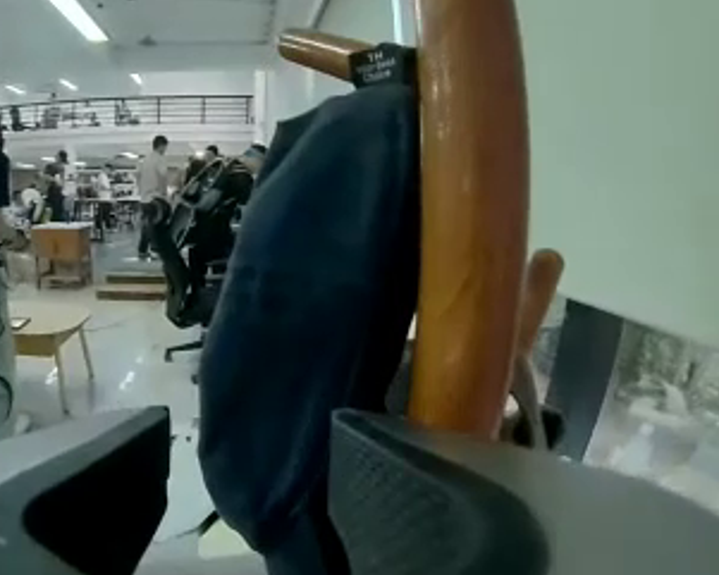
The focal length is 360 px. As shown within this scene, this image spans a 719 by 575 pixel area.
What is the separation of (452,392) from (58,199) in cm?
488.6

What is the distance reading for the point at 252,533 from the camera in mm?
128

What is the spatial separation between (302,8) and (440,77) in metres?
3.197

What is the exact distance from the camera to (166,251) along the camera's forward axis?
194.8 centimetres

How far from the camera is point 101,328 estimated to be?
2.524 m

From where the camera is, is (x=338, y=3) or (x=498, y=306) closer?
(x=498, y=306)

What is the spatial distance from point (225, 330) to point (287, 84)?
3749 millimetres

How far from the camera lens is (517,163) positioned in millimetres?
105

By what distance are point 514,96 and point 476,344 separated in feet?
0.241

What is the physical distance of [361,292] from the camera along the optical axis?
11.9 cm

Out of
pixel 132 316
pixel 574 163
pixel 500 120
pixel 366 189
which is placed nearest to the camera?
pixel 500 120

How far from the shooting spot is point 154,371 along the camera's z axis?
6.782ft

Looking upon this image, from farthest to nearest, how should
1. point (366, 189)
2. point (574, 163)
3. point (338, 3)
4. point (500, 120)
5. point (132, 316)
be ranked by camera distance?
point (132, 316), point (338, 3), point (574, 163), point (366, 189), point (500, 120)

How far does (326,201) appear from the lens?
11.7cm

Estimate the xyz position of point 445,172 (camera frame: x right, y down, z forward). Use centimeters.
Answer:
(2.7, -3.3, 10.9)

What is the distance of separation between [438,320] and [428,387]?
0.027 meters

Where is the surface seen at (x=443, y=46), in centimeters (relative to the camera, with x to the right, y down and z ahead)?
(3.0, -7.3, 10.2)

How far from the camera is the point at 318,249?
115 millimetres

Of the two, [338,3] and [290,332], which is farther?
[338,3]

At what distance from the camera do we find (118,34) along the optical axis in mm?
2548

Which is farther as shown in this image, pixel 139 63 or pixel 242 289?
pixel 139 63

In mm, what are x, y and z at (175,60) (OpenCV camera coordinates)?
(-1845, -2447, 3039)

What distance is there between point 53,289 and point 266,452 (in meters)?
4.515
